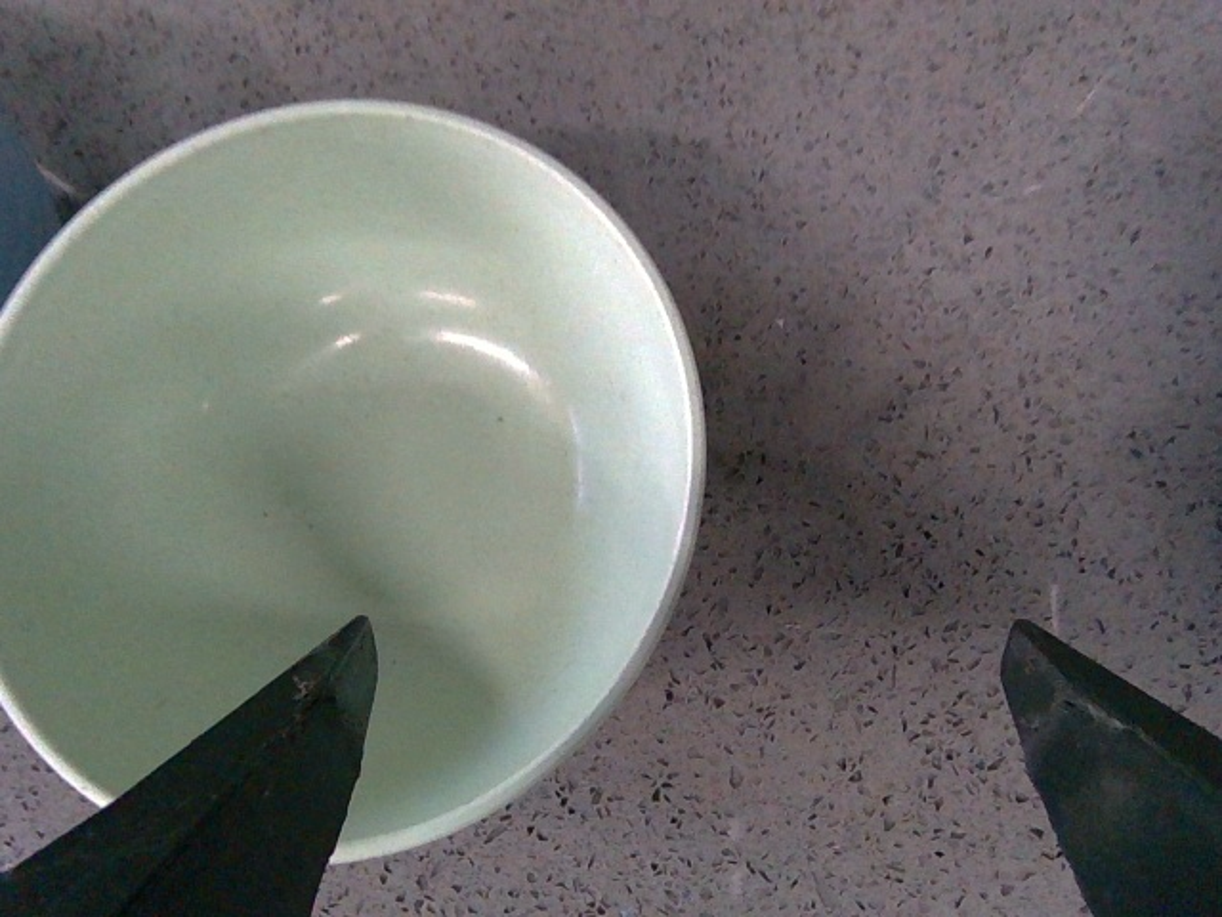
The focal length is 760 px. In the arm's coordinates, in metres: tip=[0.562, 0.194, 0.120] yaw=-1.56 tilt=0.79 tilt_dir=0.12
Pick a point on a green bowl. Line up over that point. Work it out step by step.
Green bowl: at (350, 362)
Spot straight below the gripper: (673, 642)
Offset right in the picture ≈ -0.079 m
Offset up in the picture ≈ 0.067 m
Picture right, in the arm's axes = (cos(yaw), sin(yaw)) = (cos(-1.56), sin(-1.56)) = (0.011, -1.000)
Picture up, in the arm's axes = (-sin(yaw), cos(yaw)) = (1.000, 0.011)
Move = offset right × picture right + offset up × picture up = -0.079 × (0.011, -1.000) + 0.067 × (1.000, 0.011) = (0.066, 0.080) m
Target = tip + move = (0.562, 0.194) + (0.066, 0.080) = (0.628, 0.274) m
Distance to move = √(0.066² + 0.080²) = 0.104 m
Already lined up (within 0.02 m)? 0.104 ≥ 0.02, so no
